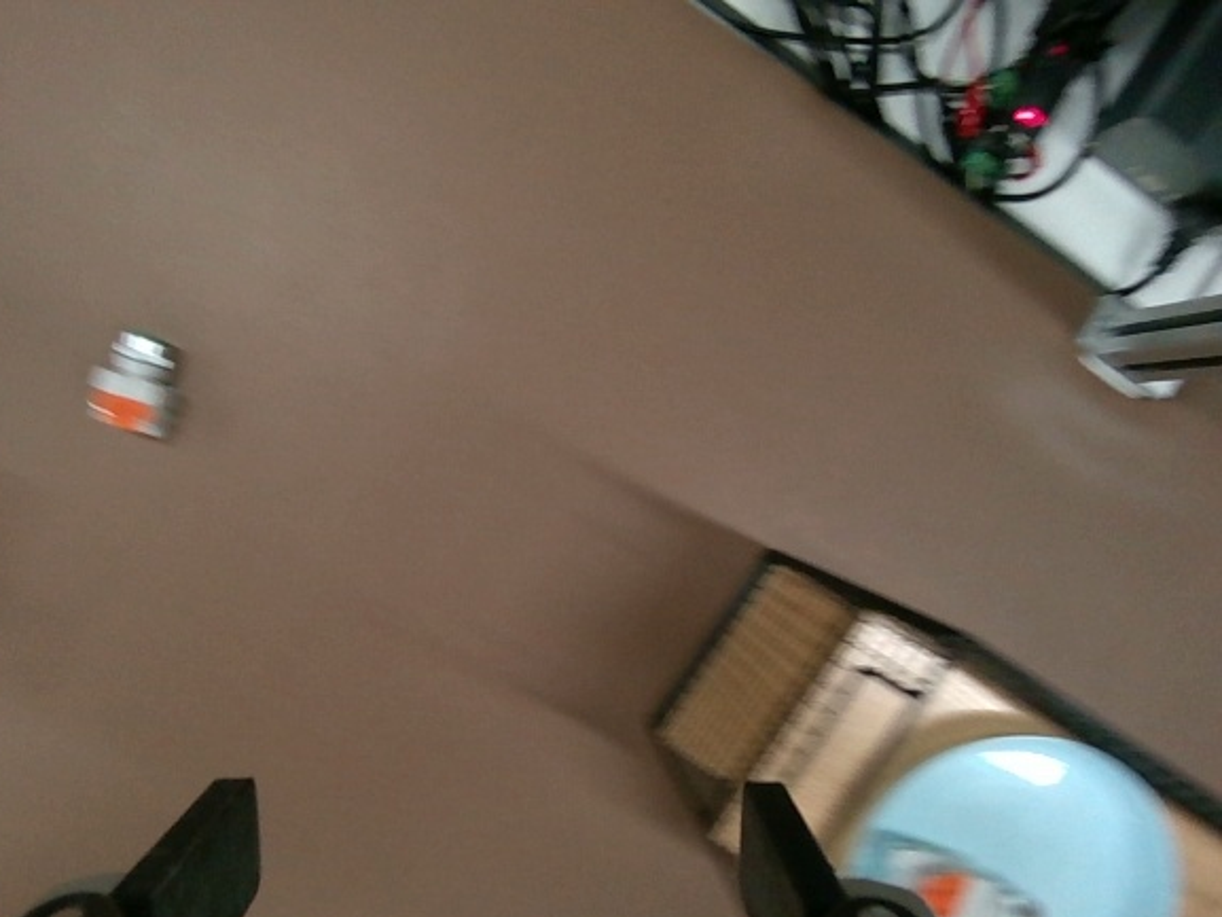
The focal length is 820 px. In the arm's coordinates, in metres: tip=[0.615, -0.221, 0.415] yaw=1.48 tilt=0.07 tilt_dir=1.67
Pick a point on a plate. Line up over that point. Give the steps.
Plate: pixel (1074, 814)
Spot straight below the gripper: (495, 562)
Error right in the picture ≈ 0.304 m
Error up in the picture ≈ -0.122 m
Picture right, in the arm's axes = (cos(yaw), sin(yaw)) = (cos(1.48), sin(1.48)) = (0.091, 0.996)
Picture up, in the arm's axes = (-sin(yaw), cos(yaw)) = (-0.996, 0.091)
Move = error right × picture right + error up × picture up = 0.304 × (0.091, 0.996) + (-0.122) × (-0.996, 0.091) = (0.149, 0.292) m
New position = tip + move = (0.615, -0.221) + (0.149, 0.292) = (0.764, 0.071) m
Distance to move = √(0.149² + 0.292²) = 0.328 m
Lined up before the move (within 0.02 m)? 0.328 ≥ 0.02, so no
